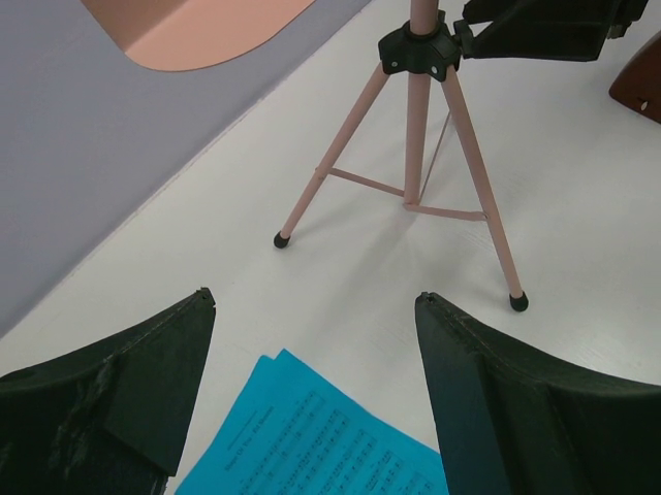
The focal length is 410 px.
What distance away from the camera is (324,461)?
45.0cm

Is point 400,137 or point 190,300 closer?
point 190,300

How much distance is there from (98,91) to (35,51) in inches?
2.96

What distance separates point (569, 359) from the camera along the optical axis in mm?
457

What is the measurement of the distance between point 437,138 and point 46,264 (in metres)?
0.592

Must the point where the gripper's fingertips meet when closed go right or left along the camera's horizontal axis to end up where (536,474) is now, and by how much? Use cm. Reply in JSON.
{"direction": "right", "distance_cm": 4.1}

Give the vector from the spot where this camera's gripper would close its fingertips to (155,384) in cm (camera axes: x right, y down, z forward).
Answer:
(-3.8, 1.5, -4.8)

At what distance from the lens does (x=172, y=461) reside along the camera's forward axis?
0.369 ft

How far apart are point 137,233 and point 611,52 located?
0.777m

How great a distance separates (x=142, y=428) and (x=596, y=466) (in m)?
0.091

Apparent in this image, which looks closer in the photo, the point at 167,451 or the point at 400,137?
the point at 167,451

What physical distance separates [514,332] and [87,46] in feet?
1.944

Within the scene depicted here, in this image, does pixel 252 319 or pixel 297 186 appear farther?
pixel 297 186

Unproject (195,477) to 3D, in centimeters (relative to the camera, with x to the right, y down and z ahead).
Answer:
(-15.9, 26.1, 46.2)

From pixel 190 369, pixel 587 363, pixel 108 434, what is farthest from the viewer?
pixel 587 363

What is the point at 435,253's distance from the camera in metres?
0.530

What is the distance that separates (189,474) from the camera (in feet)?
1.522

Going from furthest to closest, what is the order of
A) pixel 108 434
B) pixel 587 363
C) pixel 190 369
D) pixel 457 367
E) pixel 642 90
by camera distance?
pixel 642 90 → pixel 587 363 → pixel 190 369 → pixel 457 367 → pixel 108 434

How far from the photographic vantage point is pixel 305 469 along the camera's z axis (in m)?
0.450

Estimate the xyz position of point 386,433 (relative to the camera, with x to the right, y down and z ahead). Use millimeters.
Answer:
(60, 204, 453)

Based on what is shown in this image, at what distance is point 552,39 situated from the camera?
270mm

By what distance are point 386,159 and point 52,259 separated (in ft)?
1.647

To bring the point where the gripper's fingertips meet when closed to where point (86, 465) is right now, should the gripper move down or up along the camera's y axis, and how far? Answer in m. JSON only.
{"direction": "down", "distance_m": 0.020}

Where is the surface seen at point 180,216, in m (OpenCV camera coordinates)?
(-0.231, -0.055, 0.611)

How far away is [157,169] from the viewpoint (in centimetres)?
61.8

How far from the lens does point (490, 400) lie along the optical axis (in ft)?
0.277

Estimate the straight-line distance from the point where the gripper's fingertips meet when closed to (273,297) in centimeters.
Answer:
39.8
